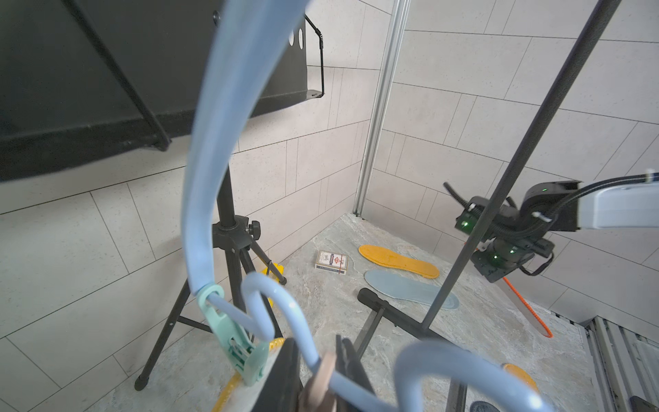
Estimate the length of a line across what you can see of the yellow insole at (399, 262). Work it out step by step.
Physical span ≈ 24.6 cm
Opposite edges: (358, 248), (438, 275)
Apparent span = √((438 - 358)² + (275 - 248)²) = 84 px
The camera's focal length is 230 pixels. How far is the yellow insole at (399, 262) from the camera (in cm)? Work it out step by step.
Distance from the camera = focal length · physical span / apparent span = 230 · 24.6 / 84 = 67.4 cm
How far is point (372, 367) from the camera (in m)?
0.46
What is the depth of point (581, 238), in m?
0.59
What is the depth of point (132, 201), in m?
0.32
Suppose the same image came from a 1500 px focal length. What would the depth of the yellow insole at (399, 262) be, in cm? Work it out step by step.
Distance from the camera = focal length · physical span / apparent span = 1500 · 24.6 / 84 = 439.3 cm
